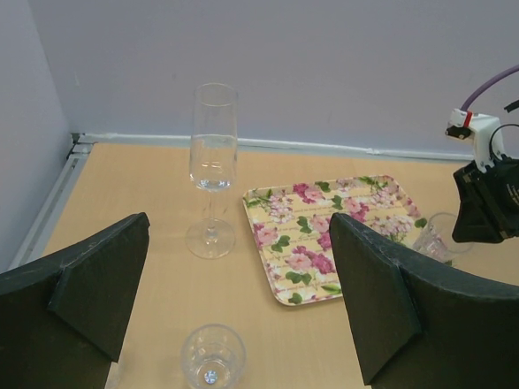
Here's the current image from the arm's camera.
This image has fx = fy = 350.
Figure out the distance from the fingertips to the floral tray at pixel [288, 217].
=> About 16.7 in.
